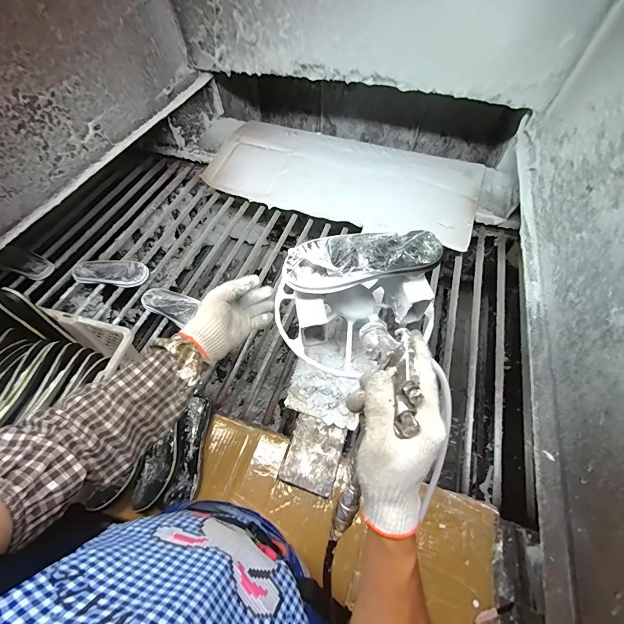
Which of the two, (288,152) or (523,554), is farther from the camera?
(288,152)

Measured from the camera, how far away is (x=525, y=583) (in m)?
0.533

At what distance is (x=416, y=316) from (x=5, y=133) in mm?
1037

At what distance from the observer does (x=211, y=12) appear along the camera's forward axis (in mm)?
1052

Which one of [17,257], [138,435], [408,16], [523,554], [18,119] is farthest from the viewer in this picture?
[17,257]

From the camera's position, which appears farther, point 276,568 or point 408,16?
point 408,16

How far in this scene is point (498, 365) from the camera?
0.812 m

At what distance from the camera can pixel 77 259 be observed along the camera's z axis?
40.54 inches

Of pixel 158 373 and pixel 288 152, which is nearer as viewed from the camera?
pixel 158 373

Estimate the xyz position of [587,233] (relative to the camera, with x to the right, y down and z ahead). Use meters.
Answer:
(0.545, -0.155, 0.611)

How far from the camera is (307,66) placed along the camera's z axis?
1.117 m

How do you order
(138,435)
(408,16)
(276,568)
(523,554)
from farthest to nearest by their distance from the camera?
(408,16) → (523,554) → (138,435) → (276,568)

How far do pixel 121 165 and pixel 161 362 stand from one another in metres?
1.238

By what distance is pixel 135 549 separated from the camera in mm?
288

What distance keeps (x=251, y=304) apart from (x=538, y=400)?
569 mm

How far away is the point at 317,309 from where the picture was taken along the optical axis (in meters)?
0.461

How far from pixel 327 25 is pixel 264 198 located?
565 mm

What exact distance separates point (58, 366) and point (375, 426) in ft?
2.015

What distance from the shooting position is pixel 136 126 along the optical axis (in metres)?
1.053

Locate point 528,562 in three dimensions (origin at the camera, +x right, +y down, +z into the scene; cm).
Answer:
(37.4, 43.4, 53.4)

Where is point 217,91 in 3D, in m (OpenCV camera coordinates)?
(-0.410, -0.961, 1.347)

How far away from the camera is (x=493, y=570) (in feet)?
1.810

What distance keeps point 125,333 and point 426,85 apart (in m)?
1.187
